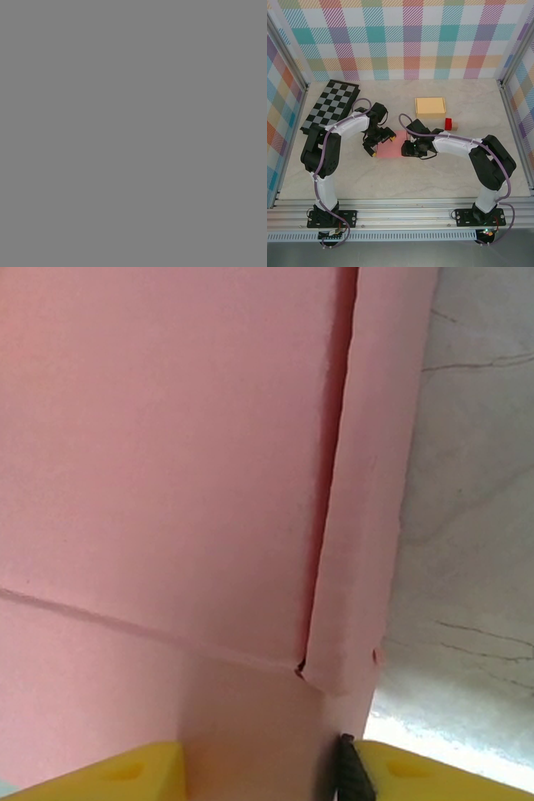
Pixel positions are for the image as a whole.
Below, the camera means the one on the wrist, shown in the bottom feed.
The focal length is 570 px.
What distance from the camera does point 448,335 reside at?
0.335ft

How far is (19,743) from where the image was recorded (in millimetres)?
111

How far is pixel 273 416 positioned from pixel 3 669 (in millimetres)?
74

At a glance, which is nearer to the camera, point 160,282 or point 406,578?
point 160,282

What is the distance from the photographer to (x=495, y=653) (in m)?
0.11

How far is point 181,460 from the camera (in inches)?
3.57

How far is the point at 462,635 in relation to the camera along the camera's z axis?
10.9 centimetres

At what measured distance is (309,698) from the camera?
85mm

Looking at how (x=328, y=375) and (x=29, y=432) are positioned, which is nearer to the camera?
(x=328, y=375)

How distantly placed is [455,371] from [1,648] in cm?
10.1

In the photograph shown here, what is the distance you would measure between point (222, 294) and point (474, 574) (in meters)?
0.07

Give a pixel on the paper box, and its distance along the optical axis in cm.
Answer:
[90,456], 9.8 cm

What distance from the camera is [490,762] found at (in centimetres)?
11.0

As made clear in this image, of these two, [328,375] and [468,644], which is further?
[468,644]

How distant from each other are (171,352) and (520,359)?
0.06 meters

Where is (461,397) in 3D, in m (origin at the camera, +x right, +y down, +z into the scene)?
(0.035, -0.025, 0.103)

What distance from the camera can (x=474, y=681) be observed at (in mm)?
109

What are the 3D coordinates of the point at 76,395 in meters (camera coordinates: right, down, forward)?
(-0.033, -0.024, 0.098)
